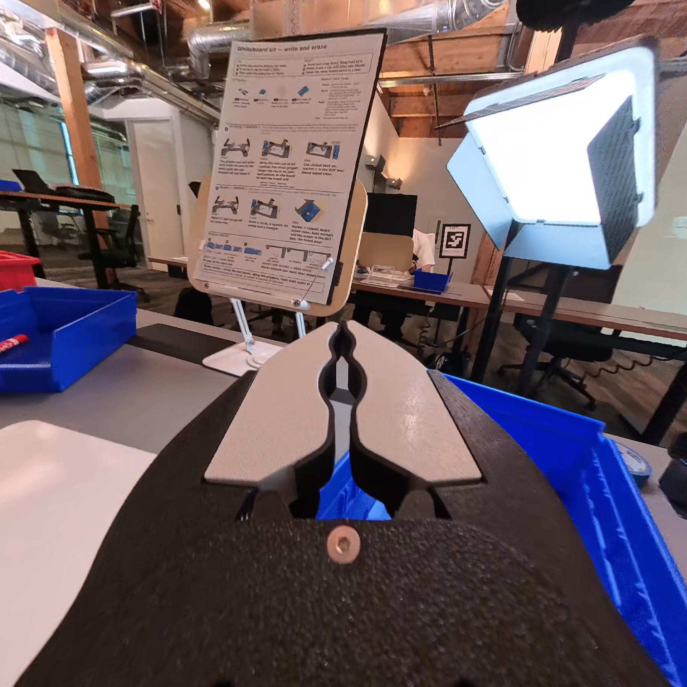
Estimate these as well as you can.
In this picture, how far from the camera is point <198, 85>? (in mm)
4387 mm
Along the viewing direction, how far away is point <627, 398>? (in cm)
234.3 cm
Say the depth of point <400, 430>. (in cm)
7.5 cm
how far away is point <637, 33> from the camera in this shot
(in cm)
315.5 cm
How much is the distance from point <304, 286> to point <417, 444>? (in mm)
446 mm
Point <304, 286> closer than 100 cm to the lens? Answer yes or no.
yes
